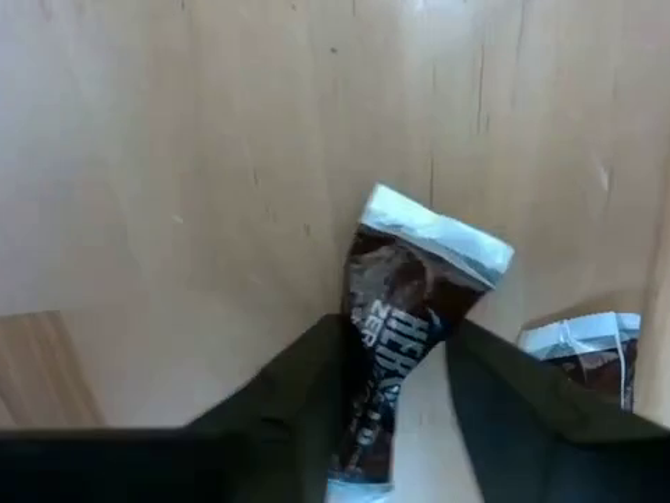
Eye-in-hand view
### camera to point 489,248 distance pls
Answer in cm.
Somewhere near 9.3cm.

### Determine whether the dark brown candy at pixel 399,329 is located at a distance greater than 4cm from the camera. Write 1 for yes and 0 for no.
1

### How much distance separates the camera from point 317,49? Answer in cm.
It's 8.6cm away.

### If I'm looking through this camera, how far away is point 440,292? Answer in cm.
About 8.9cm.

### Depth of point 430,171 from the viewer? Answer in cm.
Maybe 9.7cm.

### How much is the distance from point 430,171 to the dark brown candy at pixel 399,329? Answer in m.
That's roughly 0.034m.

